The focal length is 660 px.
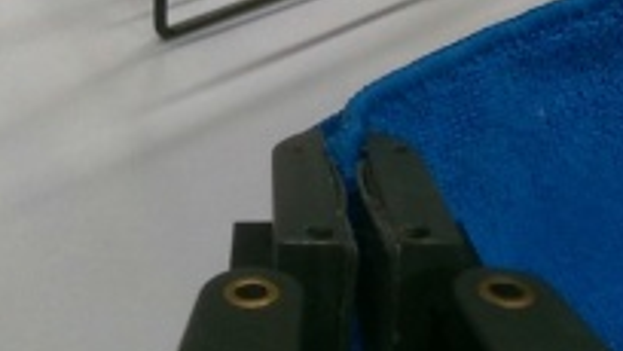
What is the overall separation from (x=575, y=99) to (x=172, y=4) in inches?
5.95

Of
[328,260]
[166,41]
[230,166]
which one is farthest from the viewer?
[166,41]

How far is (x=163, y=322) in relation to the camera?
168 mm

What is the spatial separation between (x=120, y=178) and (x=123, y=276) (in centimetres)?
3.1

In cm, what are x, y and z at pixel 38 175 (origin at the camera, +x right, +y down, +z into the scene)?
(-7.8, 0.0, 18.4)

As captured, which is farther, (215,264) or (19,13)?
(19,13)

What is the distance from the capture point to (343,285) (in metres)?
0.08

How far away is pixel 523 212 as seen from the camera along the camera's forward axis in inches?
5.32

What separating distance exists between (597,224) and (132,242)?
0.381ft

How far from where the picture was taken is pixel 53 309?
0.16m

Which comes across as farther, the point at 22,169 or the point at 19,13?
the point at 19,13

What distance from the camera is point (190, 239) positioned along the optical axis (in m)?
0.18

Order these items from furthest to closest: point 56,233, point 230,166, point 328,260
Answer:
point 230,166, point 56,233, point 328,260

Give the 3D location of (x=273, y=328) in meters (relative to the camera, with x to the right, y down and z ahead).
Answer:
(-0.004, 0.015, 0.064)

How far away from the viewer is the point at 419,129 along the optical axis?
10.8 centimetres

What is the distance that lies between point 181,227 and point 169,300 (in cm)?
2.2

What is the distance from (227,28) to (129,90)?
4.6cm

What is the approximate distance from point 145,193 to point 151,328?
4.0cm

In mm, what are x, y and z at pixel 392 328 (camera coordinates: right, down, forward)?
(9, 17, 76)

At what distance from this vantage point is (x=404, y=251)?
0.240 ft

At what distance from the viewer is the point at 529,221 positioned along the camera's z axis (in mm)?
138

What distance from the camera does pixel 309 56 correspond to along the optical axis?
23.5 cm

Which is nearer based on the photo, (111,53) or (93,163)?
(93,163)
